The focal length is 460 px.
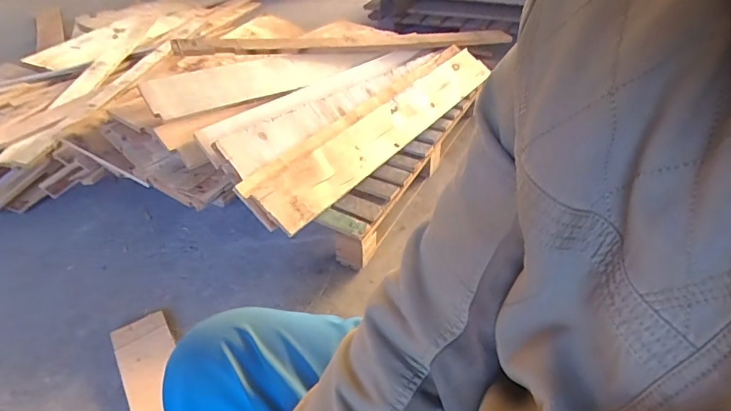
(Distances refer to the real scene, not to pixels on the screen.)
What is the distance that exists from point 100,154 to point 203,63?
0.42m

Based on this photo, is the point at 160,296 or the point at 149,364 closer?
the point at 149,364

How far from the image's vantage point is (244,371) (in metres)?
0.48

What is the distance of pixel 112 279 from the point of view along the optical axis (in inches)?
45.25

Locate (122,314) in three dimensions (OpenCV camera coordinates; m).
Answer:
(-0.569, 0.256, 1.079)

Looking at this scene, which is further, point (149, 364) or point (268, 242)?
point (268, 242)

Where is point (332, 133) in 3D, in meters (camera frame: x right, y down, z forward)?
(-0.090, -0.198, 1.258)

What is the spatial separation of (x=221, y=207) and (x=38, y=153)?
0.54m

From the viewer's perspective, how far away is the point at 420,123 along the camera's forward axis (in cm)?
140.3

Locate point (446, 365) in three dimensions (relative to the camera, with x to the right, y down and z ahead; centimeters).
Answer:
(5.3, 10.5, 30.4)

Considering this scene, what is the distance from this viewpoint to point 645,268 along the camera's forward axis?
187mm

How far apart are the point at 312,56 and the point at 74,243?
842mm

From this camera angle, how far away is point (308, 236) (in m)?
1.23

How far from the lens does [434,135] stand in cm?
138.3

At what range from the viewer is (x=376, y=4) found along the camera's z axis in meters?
2.18

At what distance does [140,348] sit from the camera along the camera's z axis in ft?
3.27

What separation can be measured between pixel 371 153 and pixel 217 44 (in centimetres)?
50.4

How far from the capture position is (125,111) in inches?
48.68

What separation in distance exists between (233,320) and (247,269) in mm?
677

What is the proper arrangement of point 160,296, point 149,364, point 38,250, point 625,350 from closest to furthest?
point 625,350, point 149,364, point 160,296, point 38,250

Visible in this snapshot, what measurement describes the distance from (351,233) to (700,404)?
0.93 metres

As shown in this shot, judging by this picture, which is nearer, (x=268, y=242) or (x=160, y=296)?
(x=160, y=296)

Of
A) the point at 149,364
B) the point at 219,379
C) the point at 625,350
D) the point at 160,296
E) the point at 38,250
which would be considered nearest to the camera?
the point at 625,350
